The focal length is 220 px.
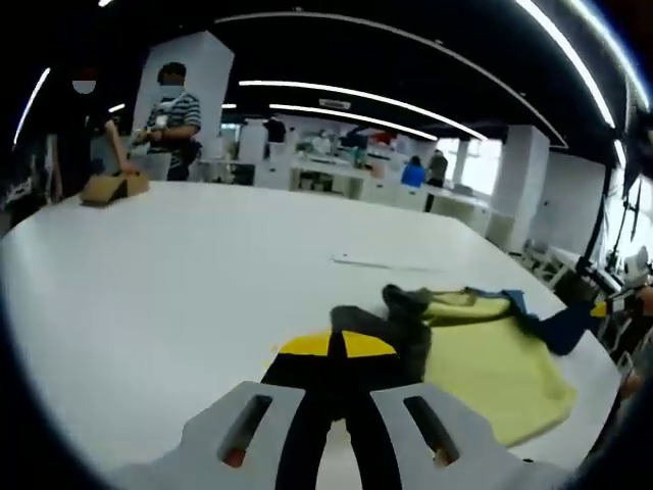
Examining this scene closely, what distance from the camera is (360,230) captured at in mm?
649

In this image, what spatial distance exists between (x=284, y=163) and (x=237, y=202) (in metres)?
1.595

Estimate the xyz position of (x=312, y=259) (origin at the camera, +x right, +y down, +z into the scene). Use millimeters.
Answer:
(-46, 37, 440)

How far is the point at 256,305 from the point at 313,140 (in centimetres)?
571.6

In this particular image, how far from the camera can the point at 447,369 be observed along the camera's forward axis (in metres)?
0.216

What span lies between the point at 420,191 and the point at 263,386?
2.578 metres

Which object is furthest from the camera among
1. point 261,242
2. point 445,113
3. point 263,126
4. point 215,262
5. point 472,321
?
point 445,113

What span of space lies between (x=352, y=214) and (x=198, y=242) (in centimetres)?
53.0

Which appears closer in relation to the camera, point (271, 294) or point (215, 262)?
point (271, 294)

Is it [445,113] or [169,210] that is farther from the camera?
[445,113]

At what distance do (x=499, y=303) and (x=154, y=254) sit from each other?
70.4 centimetres

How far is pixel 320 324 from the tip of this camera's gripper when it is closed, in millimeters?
165

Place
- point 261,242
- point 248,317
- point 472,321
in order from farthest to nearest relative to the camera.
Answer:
point 261,242
point 472,321
point 248,317

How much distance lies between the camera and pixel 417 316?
0.283 metres

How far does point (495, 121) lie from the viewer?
3.143 m

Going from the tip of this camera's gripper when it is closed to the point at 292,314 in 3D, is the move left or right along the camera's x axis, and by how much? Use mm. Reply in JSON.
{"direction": "left", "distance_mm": 57}

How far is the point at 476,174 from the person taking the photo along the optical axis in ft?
14.185

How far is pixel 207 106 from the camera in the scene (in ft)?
6.711

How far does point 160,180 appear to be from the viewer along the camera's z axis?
88.0 centimetres

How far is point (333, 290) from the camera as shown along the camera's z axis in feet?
1.163

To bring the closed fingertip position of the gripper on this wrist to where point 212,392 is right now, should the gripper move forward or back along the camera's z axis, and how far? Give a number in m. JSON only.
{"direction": "forward", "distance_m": 0.025}

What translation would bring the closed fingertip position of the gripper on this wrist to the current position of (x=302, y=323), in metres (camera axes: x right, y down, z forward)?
(-0.042, 0.059, 0.149)

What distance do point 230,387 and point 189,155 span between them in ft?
4.667

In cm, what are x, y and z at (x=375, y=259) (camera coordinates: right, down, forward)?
(9.1, 4.1, 47.9)

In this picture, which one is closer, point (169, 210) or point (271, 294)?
point (271, 294)

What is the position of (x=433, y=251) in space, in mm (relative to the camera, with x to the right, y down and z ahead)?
(285, 30, 588)

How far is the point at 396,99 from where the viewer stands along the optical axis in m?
4.134
